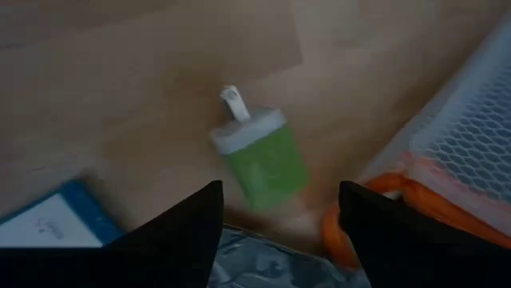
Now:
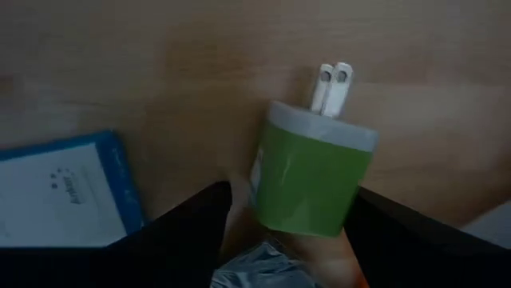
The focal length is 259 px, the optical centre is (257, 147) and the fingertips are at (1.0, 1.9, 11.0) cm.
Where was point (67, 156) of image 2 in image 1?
[41, 209]
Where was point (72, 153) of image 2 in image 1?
[44, 206]
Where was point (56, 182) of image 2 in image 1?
[42, 228]
